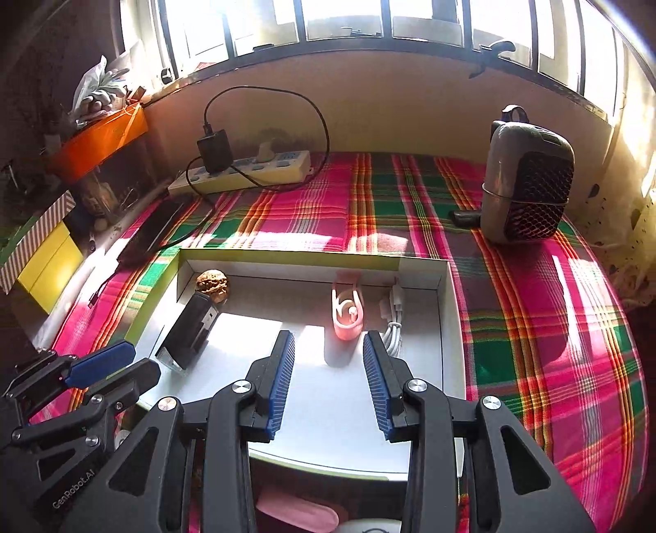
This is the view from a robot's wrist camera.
Question: Checking: how far is the pink clip located at (x=349, y=314) from my camera right now?
[A] 0.175 m
[B] 0.305 m
Answer: [A]

Question: Give me the range from the camera to the walnut located at (x=212, y=281).
[A] 0.104 m
[B] 0.196 m
Answer: [B]

Question: Tell me the distance between the pink clip located at (x=349, y=314) and the shallow white box located at (x=320, y=414).
[A] 0.045 m
[B] 0.072 m
[C] 0.116 m
Answer: [B]

Question: Determine whether the grey speaker located at (x=527, y=185) is positioned farther from the camera than the shallow white box located at (x=320, y=414).
[A] No
[B] Yes
Answer: [B]

